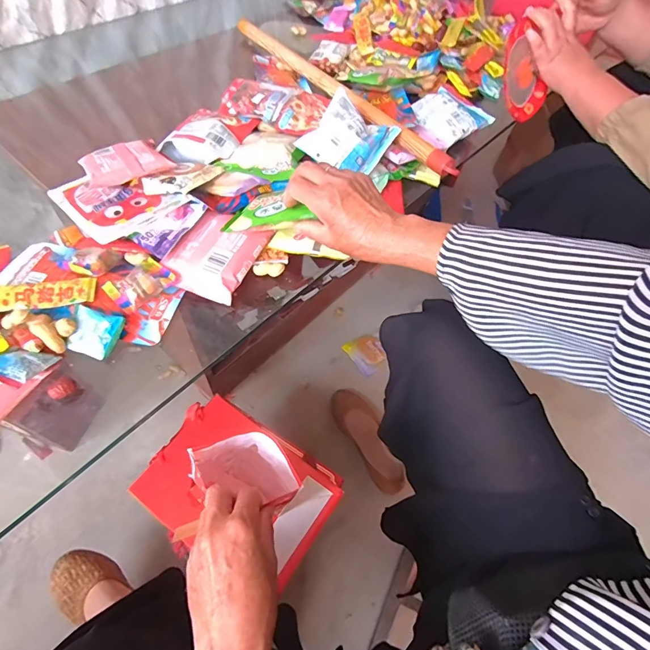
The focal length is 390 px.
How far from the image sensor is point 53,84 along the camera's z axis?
801 mm

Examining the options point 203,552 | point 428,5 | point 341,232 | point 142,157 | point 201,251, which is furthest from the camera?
point 428,5

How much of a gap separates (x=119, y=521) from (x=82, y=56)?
37.81 inches

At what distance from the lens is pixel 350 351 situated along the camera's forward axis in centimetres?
98.2

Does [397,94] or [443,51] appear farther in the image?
[443,51]

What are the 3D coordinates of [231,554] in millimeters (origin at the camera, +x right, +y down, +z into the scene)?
(-73, 179, 302)

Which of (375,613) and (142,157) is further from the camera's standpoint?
(375,613)

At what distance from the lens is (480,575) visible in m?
0.390

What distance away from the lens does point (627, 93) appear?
0.606m

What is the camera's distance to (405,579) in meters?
0.703

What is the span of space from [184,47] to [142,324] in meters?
0.864

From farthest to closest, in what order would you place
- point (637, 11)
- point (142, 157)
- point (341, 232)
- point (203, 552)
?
point (637, 11) → point (142, 157) → point (341, 232) → point (203, 552)

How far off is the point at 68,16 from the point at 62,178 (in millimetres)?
330

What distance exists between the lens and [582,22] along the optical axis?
71.8cm

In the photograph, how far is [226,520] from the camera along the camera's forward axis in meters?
0.317

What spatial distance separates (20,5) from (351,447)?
3.463 ft

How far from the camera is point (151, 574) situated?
74.1 cm

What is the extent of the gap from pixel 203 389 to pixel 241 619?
64.9 cm

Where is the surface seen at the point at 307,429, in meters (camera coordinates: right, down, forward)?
(-0.040, 0.233, 0.865)

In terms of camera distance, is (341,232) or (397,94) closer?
(341,232)

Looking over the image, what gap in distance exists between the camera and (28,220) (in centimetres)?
92.5

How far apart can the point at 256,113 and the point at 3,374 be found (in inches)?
19.36

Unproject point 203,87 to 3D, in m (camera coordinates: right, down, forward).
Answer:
(-0.330, -0.644, 1.052)
